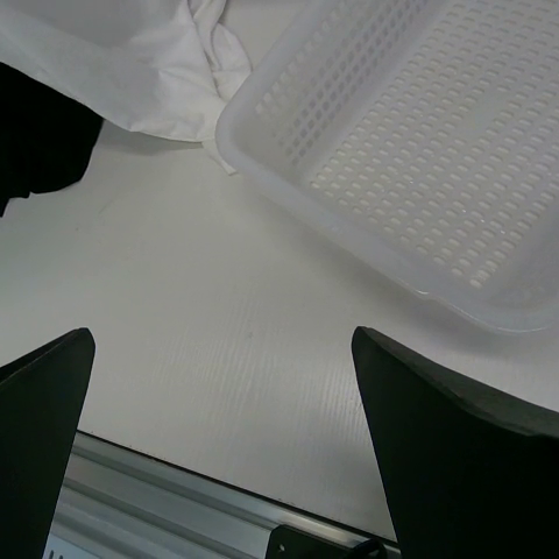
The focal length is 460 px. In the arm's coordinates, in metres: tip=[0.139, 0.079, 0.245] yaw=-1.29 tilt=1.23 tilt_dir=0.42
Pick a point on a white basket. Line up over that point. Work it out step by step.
White basket: at (424, 128)
Going straight down, the gripper lands at: (332, 397)
Error right in the image ≈ 0.098 m
Error up in the image ≈ 0.224 m
Image right, in the arm's axes = (cos(yaw), sin(yaw)) = (cos(-1.29), sin(-1.29)) = (0.277, -0.961)
Image up, in the arm's axes = (-sin(yaw), cos(yaw)) = (0.961, 0.277)
Move = error right × image right + error up × image up = 0.098 × (0.277, -0.961) + 0.224 × (0.961, 0.277) = (0.242, -0.032) m
Target = tip + move = (0.139, 0.079) + (0.242, -0.032) = (0.381, 0.047) m
Distance to move = √(0.242² + (-0.032)²) = 0.244 m
Lined up before the move (within 0.02 m)? 0.244 ≥ 0.02, so no
